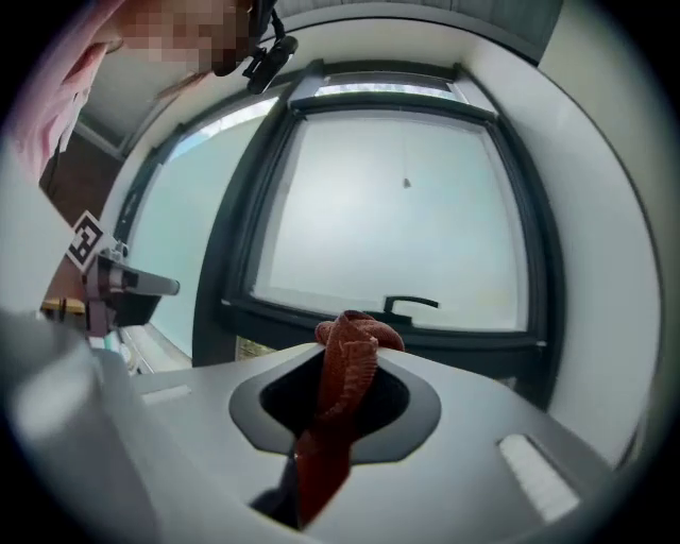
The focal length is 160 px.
**Question:** Find the distance between the spot at pixel (239, 207) and the camera. In cm, please.
**Answer:** Roughly 42.3 centimetres from the viewpoint.

**Question:** how far the cloth at (345, 388) from the spot at pixel (390, 304)
In cm, please.
**Answer:** Somewhere around 29.4 centimetres.

**Question:** Find the depth of the spot at pixel (390, 304). In cm, please.
**Answer:** The spot at pixel (390, 304) sits about 34.4 centimetres away.

**Question:** depth from camera for the cloth at (345, 388)
In cm, please.
**Answer:** 7.1 centimetres, roughly.

**Question:** Looking at this photo, is the spot at pixel (387, 240) or the spot at pixel (363, 369) farther from where the picture was taken?
**Answer:** My answer is the spot at pixel (387, 240).

**Question:** Depth estimate for the spot at pixel (256, 260), please. In cm, please.
**Answer:** Around 43.5 centimetres.

**Question:** Work out how far the spot at pixel (301, 335) is from the spot at pixel (239, 207). In cm, please.
**Answer:** It's about 41.0 centimetres.

**Question:** I'm checking: the spot at pixel (301, 335) further than 70 centimetres from the camera? Answer yes or no.
**Answer:** No.

